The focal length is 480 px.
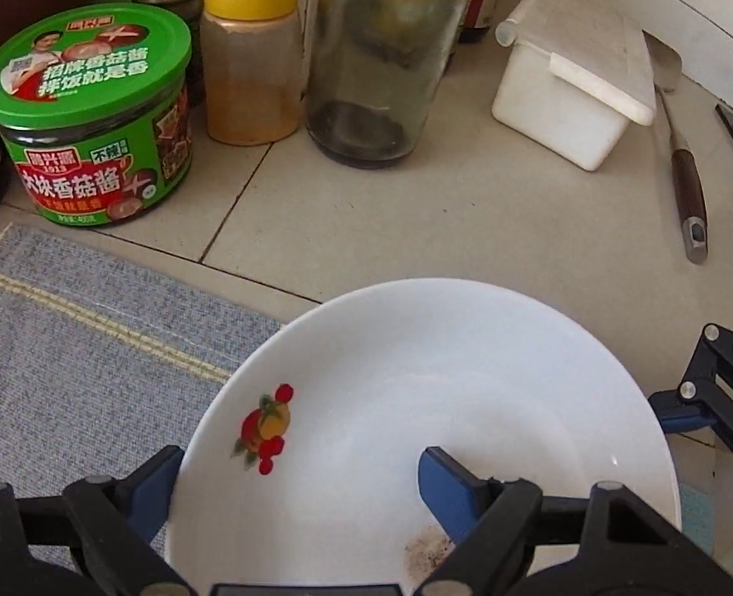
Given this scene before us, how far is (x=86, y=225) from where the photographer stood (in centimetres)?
21.2

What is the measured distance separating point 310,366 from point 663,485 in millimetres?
136

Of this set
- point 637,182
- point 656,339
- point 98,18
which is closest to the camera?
point 98,18

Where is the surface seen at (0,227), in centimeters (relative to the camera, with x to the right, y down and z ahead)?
(-19.5, -4.3, 20.2)

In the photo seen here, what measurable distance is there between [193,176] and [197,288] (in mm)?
76

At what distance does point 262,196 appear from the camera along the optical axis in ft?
0.789

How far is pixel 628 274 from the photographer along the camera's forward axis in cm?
26.6

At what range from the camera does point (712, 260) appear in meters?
0.302

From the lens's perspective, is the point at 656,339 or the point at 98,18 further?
the point at 656,339

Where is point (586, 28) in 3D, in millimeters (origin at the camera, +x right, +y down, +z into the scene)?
(175, -209, 299)

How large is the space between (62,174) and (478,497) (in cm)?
20.4

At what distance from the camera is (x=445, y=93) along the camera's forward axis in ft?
1.076

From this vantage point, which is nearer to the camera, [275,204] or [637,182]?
[275,204]

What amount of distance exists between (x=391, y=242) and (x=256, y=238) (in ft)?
0.218

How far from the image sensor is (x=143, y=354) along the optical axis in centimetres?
18.1

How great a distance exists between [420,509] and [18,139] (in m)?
0.220

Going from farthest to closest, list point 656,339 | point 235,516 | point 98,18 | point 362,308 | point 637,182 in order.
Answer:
point 637,182
point 656,339
point 98,18
point 362,308
point 235,516

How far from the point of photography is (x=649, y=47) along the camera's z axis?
0.460 meters

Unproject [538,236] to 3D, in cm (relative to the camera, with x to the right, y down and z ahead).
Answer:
(10.0, -3.7, 26.4)

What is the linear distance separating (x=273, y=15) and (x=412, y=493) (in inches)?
8.54

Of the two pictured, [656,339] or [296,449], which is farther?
[656,339]

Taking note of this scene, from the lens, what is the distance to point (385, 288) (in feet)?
0.522

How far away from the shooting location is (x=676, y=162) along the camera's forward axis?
1.103 ft
